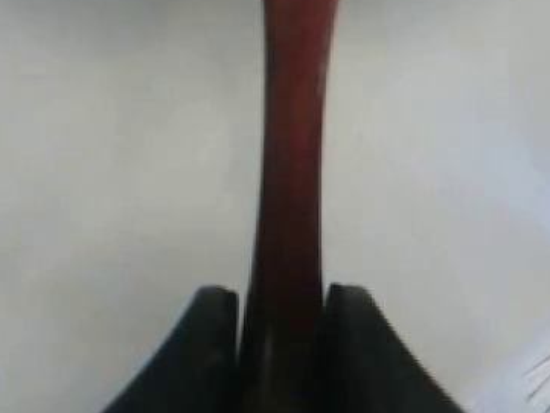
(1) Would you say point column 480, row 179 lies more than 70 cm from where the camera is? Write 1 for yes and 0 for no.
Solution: 0
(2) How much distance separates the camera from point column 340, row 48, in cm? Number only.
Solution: 25.4
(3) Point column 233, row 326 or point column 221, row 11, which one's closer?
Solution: point column 233, row 326
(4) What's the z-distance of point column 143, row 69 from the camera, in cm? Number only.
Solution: 21.7
